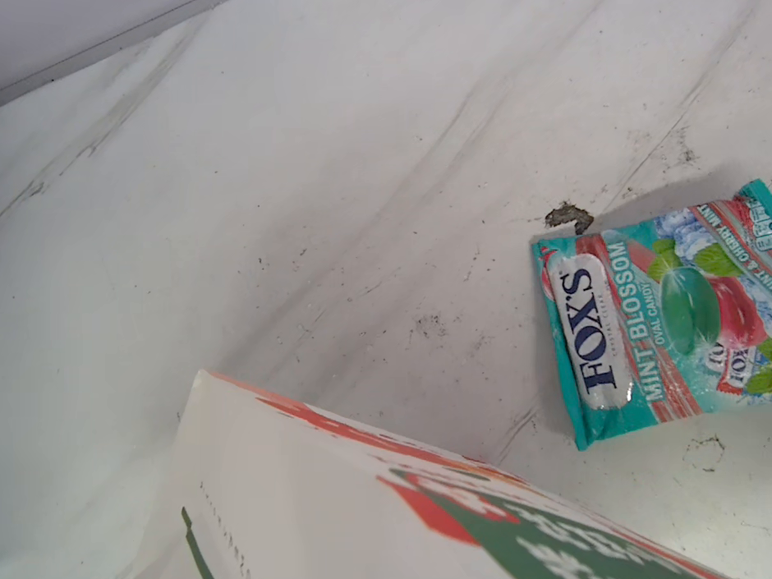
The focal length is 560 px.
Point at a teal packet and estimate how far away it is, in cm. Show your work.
Pixel: (688, 328)
Edges: (665, 214), (707, 411)
Size in pixels = sqrt((707 - 665)**2 + (411 - 214)**2) = 201 px
Actual size ~ 11.7 cm
Depth = focal length * actual size / size in pixels = 560 * 11.7 / 201 = 32.6 cm
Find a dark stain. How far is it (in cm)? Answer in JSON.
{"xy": [568, 215], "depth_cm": 39.6}
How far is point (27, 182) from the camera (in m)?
0.493
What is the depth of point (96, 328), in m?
0.457
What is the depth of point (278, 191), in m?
0.444
